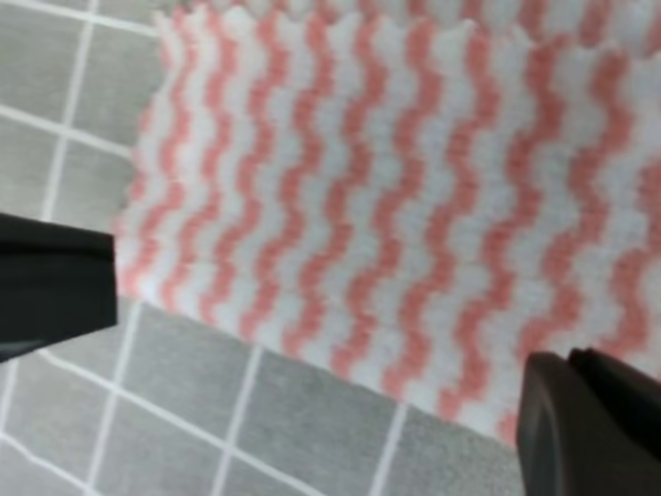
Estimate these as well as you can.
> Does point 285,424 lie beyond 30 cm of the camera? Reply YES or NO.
NO
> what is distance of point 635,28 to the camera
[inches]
5.7 in
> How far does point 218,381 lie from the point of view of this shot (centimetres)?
19.6 cm
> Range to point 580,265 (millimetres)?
150 mm
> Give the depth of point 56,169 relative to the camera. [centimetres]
22.2 cm
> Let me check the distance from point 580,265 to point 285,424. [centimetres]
9.3 cm
